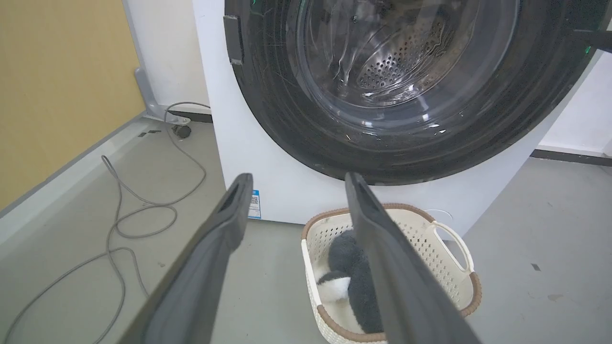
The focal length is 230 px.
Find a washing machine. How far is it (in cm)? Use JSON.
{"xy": [409, 92], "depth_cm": 42.7}
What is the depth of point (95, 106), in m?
0.76
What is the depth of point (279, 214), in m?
0.61
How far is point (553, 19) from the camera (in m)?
0.28
